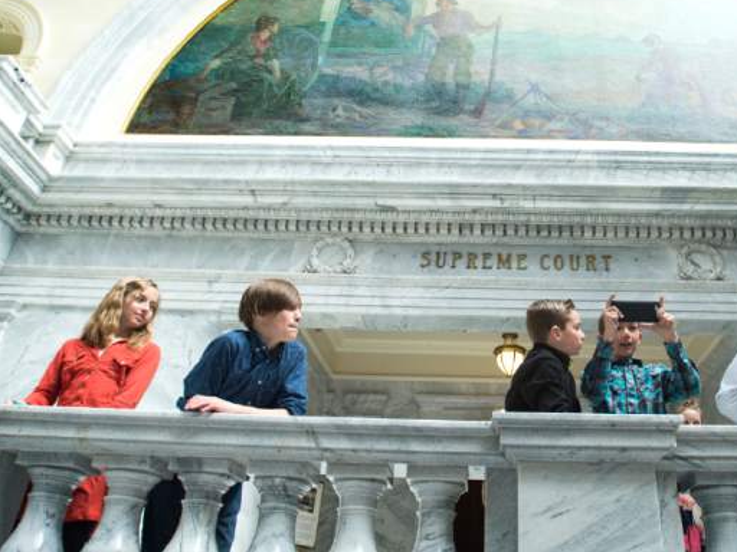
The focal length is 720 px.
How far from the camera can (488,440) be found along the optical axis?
2.07 meters

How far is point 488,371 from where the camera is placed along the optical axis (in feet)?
28.5

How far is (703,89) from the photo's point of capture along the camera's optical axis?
6.90 meters

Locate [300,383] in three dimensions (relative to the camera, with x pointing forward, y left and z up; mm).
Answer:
(2718, 230, -376)

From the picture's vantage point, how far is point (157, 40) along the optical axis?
811 centimetres

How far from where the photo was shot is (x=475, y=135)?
6936 mm

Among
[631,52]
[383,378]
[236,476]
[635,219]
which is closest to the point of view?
[236,476]

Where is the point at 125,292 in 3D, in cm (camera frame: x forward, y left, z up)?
(301, 91, -5)

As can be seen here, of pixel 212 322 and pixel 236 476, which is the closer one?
pixel 236 476

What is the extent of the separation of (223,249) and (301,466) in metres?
4.44

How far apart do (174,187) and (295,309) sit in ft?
13.6

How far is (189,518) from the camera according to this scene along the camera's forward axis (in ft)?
7.16

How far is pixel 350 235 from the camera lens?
20.5 feet

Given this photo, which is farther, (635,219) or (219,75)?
(219,75)

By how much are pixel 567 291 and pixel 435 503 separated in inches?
158

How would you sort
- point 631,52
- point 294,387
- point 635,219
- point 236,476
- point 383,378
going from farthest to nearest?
1. point 383,378
2. point 631,52
3. point 635,219
4. point 294,387
5. point 236,476

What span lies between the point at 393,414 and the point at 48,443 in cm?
642

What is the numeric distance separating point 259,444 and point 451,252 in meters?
4.17

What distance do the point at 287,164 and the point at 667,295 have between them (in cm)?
353

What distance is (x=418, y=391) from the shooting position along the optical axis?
869 centimetres

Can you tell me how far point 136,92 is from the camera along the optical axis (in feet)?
25.4

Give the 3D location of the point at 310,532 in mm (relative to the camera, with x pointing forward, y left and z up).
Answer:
(6776, 466, -2238)
